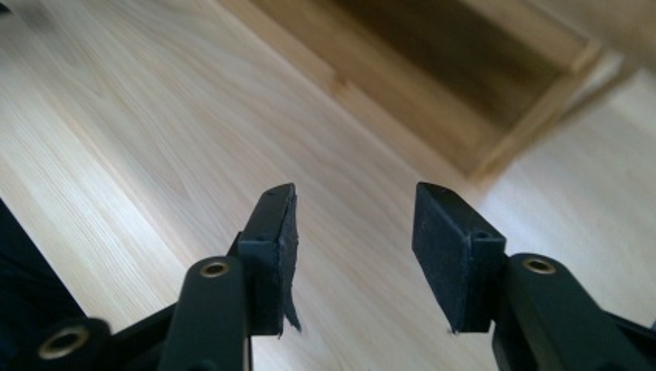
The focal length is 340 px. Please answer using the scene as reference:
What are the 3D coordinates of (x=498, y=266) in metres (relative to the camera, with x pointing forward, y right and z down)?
(0.072, 0.037, 0.018)

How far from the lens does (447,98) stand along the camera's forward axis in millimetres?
311

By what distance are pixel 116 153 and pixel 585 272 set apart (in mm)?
416

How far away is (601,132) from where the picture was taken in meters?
0.297

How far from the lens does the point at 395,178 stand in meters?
0.293

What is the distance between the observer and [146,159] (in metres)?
0.308

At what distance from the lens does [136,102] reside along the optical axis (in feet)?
1.066

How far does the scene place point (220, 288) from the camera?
0.064 metres

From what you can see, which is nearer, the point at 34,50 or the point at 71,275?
the point at 71,275

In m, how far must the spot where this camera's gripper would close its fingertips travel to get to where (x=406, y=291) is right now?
0.182

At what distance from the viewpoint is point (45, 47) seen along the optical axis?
346mm

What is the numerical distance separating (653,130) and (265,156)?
1.131 ft

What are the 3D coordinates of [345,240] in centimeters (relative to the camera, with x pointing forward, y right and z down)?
(28.0, 1.5, 4.6)

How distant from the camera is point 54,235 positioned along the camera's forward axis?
0.291 m

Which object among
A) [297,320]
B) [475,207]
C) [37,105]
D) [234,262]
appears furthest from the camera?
[37,105]

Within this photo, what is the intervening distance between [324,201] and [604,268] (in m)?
0.231

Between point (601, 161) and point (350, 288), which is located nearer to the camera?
point (350, 288)

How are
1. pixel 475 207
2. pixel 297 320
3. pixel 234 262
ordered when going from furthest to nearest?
pixel 475 207, pixel 297 320, pixel 234 262

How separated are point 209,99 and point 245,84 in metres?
0.037

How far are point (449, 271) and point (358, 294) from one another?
199 mm

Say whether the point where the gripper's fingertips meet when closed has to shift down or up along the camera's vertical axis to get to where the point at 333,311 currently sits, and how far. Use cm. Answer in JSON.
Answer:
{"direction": "down", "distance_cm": 9.3}

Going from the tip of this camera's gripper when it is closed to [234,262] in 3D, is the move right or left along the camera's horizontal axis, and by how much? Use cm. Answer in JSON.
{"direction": "left", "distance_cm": 2.9}

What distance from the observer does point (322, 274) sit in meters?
0.273

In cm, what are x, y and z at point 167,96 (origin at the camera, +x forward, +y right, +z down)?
(32.6, -15.5, -8.6)

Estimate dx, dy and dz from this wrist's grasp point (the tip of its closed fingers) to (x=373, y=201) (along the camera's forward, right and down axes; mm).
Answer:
(176, 31, 8)

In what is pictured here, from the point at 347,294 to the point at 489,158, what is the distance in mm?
164

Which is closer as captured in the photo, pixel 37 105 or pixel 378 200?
pixel 378 200
